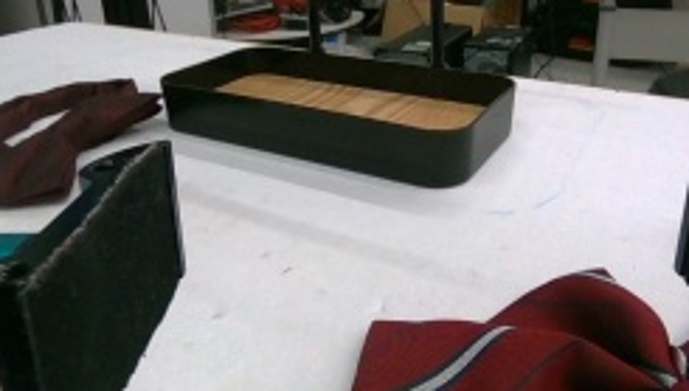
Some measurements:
* **point (462, 142) depth value:** 11 in
* **distance from camera to point (4, 113):** 15 in
* **depth of point (456, 1):** 103 in
